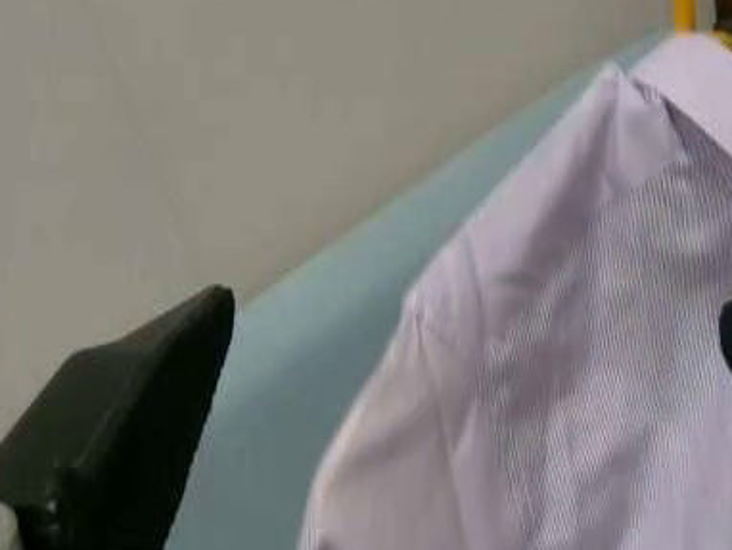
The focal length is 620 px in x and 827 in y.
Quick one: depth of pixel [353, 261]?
Depth: 65.0 centimeters.

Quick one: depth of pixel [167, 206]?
Depth: 68.3 centimeters.

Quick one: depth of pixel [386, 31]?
Depth: 74.4 centimeters.

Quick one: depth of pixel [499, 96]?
Depth: 81.9 centimeters.

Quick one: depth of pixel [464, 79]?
Depth: 79.6 centimeters.

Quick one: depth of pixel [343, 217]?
Depth: 76.2 centimeters.

